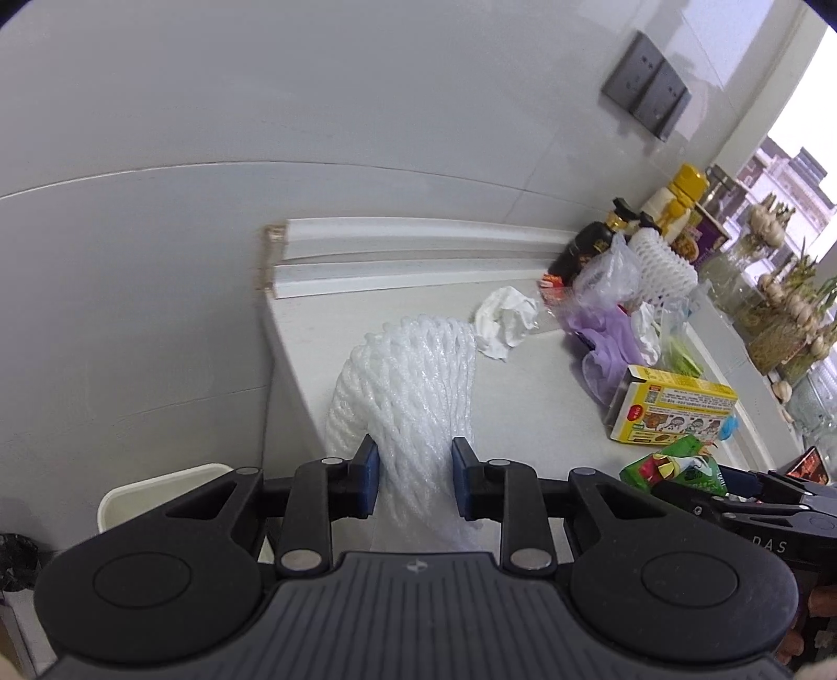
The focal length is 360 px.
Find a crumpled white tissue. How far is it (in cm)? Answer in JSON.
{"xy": [505, 321], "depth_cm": 34.7}
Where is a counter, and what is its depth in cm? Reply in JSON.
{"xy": [524, 412], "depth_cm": 32.4}
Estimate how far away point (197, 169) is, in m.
0.18
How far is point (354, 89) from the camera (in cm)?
19.8
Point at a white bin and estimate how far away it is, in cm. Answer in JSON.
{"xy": [162, 488], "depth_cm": 40.2}
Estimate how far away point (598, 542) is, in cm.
6.0
